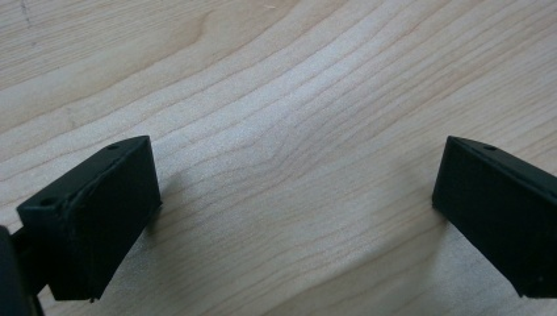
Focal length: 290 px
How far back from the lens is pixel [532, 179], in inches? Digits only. 2.4
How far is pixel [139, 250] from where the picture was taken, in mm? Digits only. 90
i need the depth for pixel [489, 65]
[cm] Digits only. 11.9
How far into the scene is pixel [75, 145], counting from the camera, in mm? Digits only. 102
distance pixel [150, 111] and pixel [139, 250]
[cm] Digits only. 5.1
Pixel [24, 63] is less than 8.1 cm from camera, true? Nope
